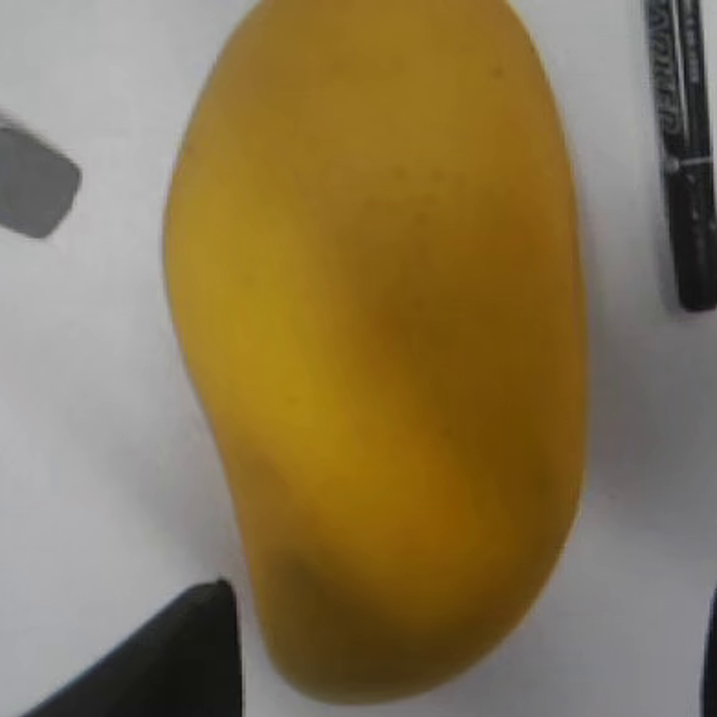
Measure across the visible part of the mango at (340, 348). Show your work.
True size ~ 6.1 cm
Edge pixels: (187, 362), (583, 327)
Size in the image = sqrt((583 - 187)**2 + (362 - 327)**2) = 398 px
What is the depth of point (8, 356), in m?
0.171
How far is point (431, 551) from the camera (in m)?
0.128
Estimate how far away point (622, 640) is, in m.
0.193
